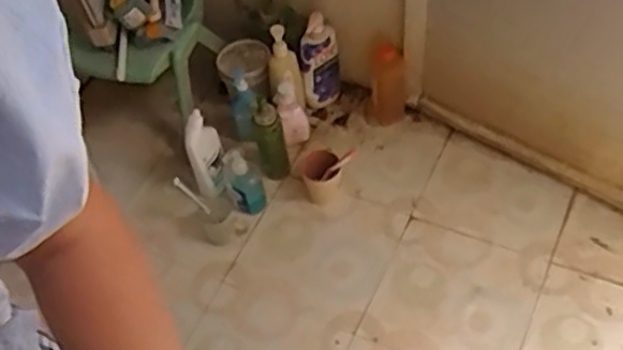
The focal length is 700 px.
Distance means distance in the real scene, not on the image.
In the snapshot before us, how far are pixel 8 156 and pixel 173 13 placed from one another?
1271 millimetres

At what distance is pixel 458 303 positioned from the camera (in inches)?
52.50

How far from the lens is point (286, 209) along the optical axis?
1503mm

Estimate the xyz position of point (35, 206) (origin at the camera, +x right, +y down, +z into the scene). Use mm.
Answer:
(-104, 12, 267)

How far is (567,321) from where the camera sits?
1.291 m

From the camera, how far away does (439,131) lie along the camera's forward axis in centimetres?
158.1

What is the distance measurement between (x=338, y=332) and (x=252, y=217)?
1.032 feet

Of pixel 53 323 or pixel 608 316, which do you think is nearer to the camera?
pixel 53 323

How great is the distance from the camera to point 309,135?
1.591 meters

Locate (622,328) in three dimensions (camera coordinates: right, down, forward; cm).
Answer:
(57.4, 28.3, 127.0)

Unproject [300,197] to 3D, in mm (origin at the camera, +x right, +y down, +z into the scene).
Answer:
(-23, 49, 1505)

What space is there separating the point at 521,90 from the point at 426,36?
22.0cm

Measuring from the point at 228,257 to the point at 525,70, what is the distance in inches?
27.27

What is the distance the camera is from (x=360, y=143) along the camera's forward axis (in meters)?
1.577

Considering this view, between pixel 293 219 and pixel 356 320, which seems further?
pixel 293 219

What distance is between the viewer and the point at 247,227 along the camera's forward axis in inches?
57.93

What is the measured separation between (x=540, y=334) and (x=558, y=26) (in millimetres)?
559

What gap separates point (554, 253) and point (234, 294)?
0.644 metres

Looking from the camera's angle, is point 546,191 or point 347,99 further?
point 347,99

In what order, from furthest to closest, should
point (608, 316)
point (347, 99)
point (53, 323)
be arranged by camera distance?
1. point (347, 99)
2. point (608, 316)
3. point (53, 323)

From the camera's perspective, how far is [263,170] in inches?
60.32

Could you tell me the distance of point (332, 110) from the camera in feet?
5.416

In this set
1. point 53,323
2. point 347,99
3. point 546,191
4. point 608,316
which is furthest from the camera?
point 347,99
